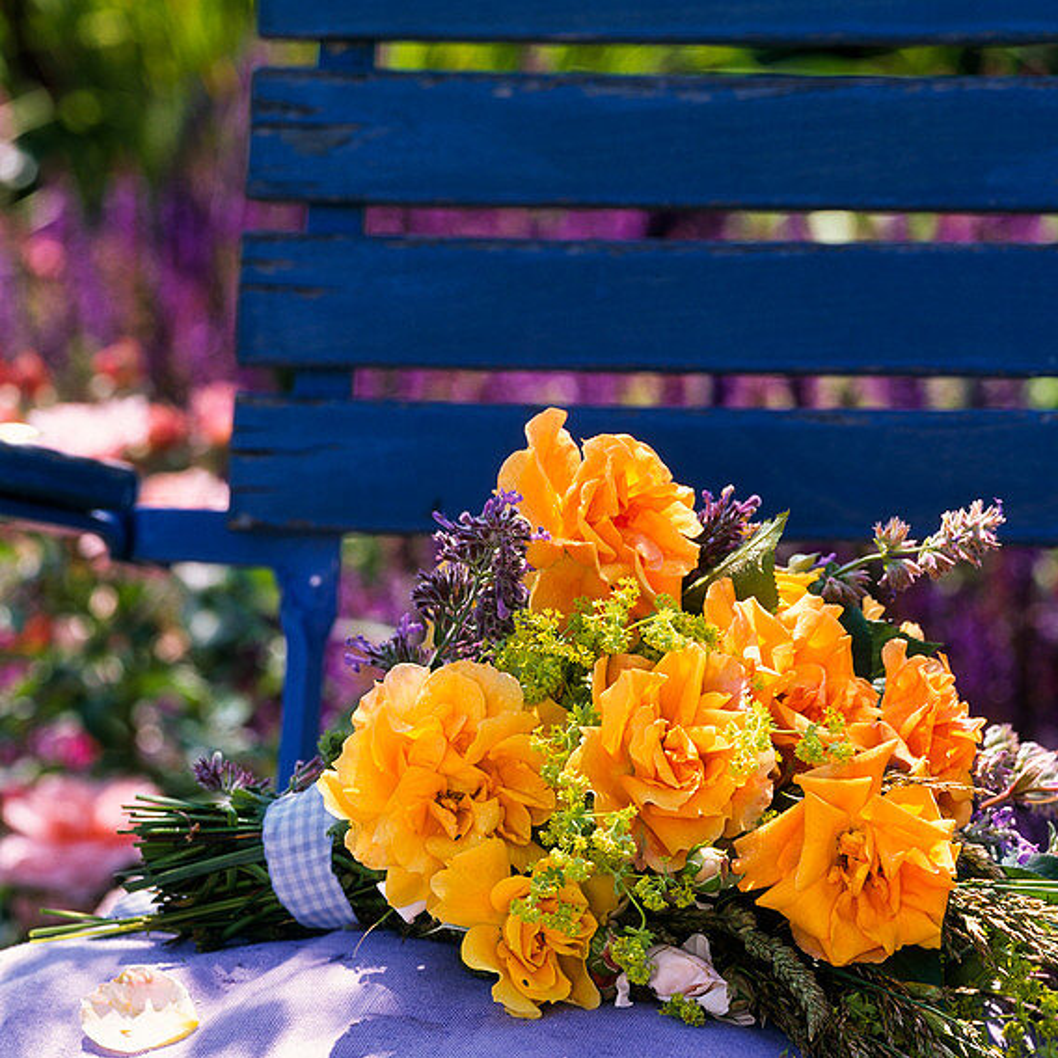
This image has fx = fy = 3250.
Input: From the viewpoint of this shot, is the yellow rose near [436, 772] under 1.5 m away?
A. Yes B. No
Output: A. Yes
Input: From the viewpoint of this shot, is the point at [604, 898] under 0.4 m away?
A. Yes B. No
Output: B. No
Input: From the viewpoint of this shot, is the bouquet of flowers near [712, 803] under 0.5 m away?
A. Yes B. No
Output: B. No
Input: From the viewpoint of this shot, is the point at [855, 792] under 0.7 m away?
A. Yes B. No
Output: B. No
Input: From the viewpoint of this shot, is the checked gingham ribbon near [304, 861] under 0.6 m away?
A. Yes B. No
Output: B. No
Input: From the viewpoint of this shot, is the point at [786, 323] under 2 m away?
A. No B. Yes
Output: B. Yes
